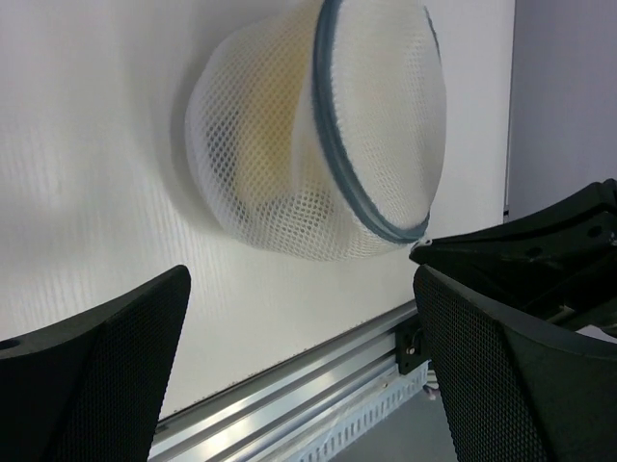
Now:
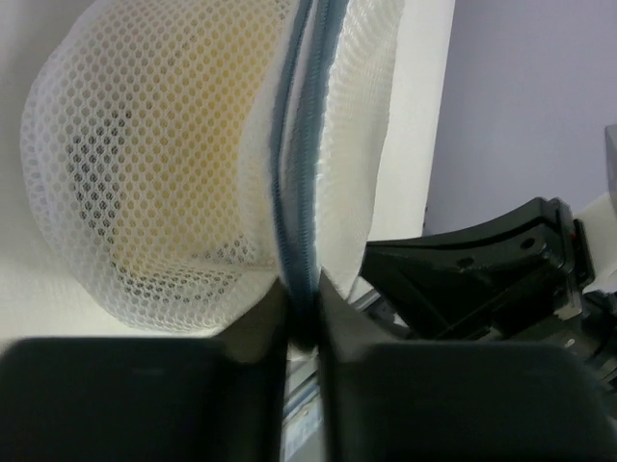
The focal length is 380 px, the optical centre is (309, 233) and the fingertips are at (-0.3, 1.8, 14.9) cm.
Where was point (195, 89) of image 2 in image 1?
[276, 88]
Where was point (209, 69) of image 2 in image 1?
[284, 75]
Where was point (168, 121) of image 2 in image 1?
[260, 110]
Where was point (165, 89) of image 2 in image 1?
[259, 90]
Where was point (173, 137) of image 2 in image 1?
[263, 118]
